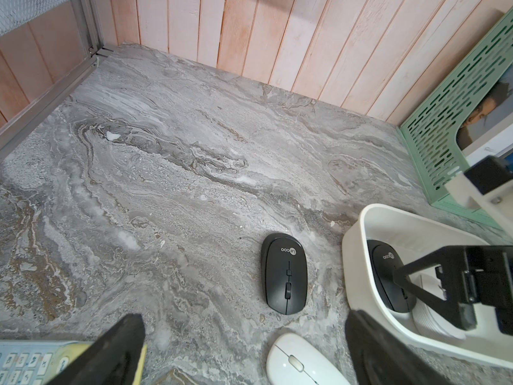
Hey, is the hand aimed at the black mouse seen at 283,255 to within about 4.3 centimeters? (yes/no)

No

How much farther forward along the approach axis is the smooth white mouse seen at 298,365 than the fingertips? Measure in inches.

2.4 inches

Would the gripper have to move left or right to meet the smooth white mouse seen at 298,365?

Right

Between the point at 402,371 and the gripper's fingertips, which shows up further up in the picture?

The gripper's fingertips

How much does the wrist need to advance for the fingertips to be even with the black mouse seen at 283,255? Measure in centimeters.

14.7 centimeters

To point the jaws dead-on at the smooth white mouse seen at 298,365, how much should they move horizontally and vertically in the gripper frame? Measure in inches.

Right: 2.2 inches; down: 6.1 inches

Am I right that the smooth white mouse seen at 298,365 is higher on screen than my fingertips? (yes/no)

No

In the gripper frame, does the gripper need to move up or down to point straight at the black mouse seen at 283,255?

Down

